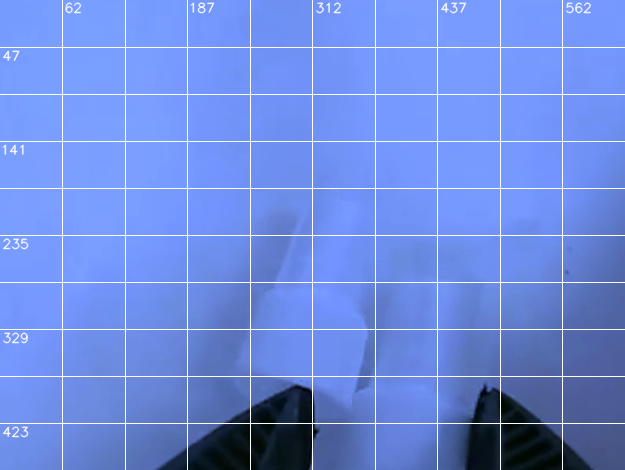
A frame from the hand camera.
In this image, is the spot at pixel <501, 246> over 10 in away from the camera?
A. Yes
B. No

B. No

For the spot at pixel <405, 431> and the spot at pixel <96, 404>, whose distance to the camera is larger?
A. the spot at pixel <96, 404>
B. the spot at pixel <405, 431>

A. the spot at pixel <96, 404>

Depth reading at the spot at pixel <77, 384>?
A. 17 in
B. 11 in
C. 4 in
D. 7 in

D. 7 in

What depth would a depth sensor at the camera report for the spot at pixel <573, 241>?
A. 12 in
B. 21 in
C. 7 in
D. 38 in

C. 7 in

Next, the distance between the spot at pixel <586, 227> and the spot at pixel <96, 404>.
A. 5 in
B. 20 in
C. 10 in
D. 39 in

A. 5 in

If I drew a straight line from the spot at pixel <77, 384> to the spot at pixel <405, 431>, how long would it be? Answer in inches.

3 in

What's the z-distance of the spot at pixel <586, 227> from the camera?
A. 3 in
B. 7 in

B. 7 in

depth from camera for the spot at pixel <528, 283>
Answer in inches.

6 in

